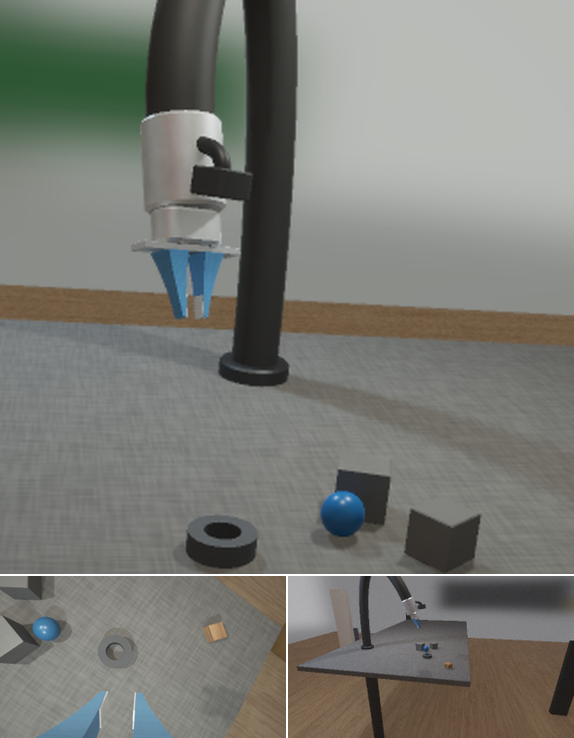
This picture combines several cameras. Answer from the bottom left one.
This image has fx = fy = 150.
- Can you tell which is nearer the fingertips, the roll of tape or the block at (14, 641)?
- The roll of tape
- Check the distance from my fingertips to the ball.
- Roughly 8.2 inches
